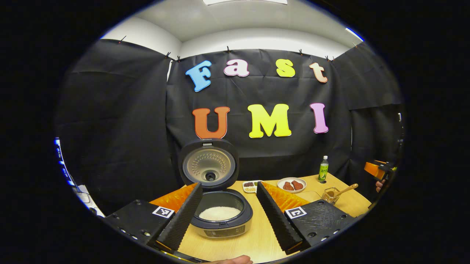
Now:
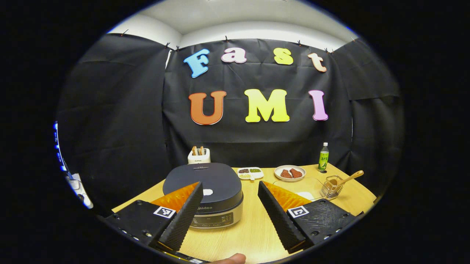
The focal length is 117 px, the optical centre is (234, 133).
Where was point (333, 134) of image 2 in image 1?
[332, 144]
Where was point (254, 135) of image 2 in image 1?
[258, 150]
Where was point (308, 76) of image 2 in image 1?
[310, 88]
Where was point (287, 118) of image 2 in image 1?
[289, 133]
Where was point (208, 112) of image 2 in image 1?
[213, 128]
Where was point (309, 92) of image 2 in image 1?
[310, 105]
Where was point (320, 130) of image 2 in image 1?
[320, 142]
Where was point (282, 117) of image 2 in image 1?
[284, 132]
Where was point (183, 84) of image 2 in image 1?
[186, 98]
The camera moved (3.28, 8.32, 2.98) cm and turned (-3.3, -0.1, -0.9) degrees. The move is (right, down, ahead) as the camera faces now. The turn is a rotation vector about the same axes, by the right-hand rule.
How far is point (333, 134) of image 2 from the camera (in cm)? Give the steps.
In image 1: (332, 144)
Lens distortion: too large to triangulate
Depth by eye ~ 76.6 cm
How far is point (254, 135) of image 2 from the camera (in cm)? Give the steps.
In image 1: (258, 150)
Lens distortion: small
With the camera's turn undone = (258, 150) rotated by (3.3, 0.1, 0.9) degrees = (258, 144)
Parallax in y = 144 - 135 = 9 px, too small to triangulate
Depth by eye ~ 87.7 cm
